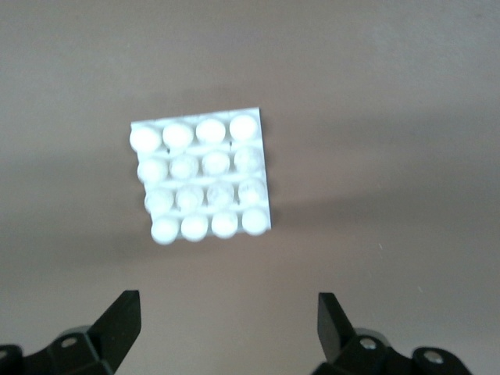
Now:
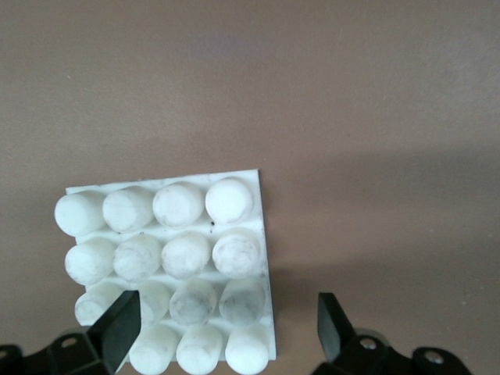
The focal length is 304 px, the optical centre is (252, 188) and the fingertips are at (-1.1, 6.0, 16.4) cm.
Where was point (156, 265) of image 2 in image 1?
[197, 171]
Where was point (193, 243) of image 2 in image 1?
[221, 155]
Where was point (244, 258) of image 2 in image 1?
[254, 162]
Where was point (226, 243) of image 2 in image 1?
[243, 153]
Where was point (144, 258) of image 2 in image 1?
[191, 165]
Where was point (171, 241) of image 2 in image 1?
[207, 154]
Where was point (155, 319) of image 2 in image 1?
[197, 205]
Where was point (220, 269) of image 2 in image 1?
[239, 169]
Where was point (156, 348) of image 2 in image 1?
[199, 220]
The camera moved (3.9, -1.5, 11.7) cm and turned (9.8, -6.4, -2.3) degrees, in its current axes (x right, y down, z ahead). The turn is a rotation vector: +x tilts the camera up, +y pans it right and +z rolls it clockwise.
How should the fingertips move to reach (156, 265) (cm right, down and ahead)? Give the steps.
In image 1: (197, 171)
Lens distortion: small
With the camera's turn undone = (197, 171) rotated by (-9.8, 6.4, 2.3) degrees = (231, 222)
Disparity in x = 231 − 156 = 75 px
Pixels from centre = 231 − 252 = -21 px
Depth = (focal length × move right − pixels from centre × move ahead) ÷ disparity = (304 × 3.9 − (-21) × 11.7) ÷ 75 = (1185.6 − (-245.7)) ÷ 75 = 1431.3 ÷ 75 = 19.1 cm
Right of the camera = (x − centre x) × depth ÷ focal length = (156 − 252) × 19.1 ÷ 304 = -6.0 cm
Down from the camera = (y − centre y) × depth ÷ focal length = (265 − 188) × 19.1 ÷ 304 = 4.8 cm
Offset = (right, down, depth) − fingertips = (-6.0, 4.8, 19.1) − (-1.1, 6.0, 16.4) = (-4.9, -1.2, 2.7) cm
Would the fingertips close on that exact spot? no
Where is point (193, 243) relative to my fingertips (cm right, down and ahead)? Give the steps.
In image 1: (221, 155)
Lens distortion: small
With the camera's turn undone = (221, 155) rotated by (-9.8, 6.4, 2.3) degrees = (255, 207)
Disparity in x = 255 − 193 = 62 px
Pixels from centre = 255 − 252 = 3 px
Depth = (focal length × move right − pixels from centre × move ahead) ÷ disparity = (304 × 3.9 − 3 × 11.7) ÷ 62 = (1185.6 − 35.1) ÷ 62 = 1150.5 ÷ 62 = 18.6 cm
Right of the camera = (x − centre x) × depth ÷ focal length = (193 − 252) × 18.6 ÷ 304 = -3.6 cm
Down from the camera = (y − centre y) × depth ÷ focal length = (243 − 188) × 18.6 ÷ 304 = 3.4 cm
Offset = (right, down, depth) − fingertips = (-3.6, 3.4, 18.6) − (-1.1, 6.0, 16.4) = (-2.5, -2.6, 2.2) cm
Would the fingertips close on that exact spot? no
